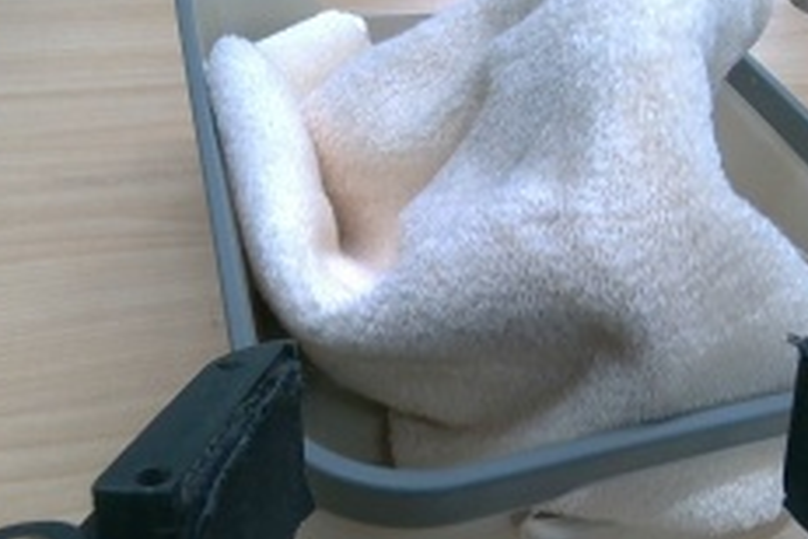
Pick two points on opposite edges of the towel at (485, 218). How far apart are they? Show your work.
Actual size: about 10.7 cm
Opposite edges: (258, 283), (719, 153)
Apparent size = sqrt((719 - 258)^2 + (283 - 153)^2) = 479 px
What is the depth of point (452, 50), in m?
0.219
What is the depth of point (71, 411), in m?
0.251
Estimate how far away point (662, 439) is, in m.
0.157
